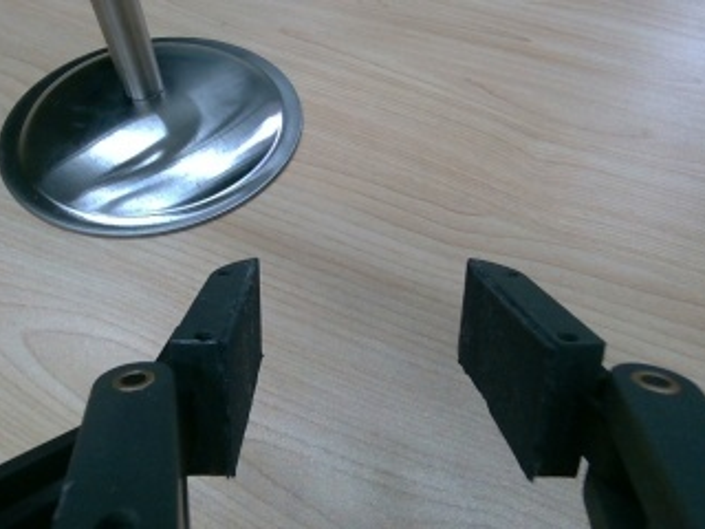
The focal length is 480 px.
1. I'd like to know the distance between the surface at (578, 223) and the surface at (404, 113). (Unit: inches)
approximately 4.0 inches
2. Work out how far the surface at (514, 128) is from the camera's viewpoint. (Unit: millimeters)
approximately 252 millimeters
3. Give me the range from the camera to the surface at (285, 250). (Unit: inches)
approximately 7.8 inches
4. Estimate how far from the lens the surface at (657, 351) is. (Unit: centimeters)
approximately 18.6 centimeters
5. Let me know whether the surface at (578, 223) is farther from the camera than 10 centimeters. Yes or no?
yes
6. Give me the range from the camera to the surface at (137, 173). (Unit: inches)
approximately 8.3 inches
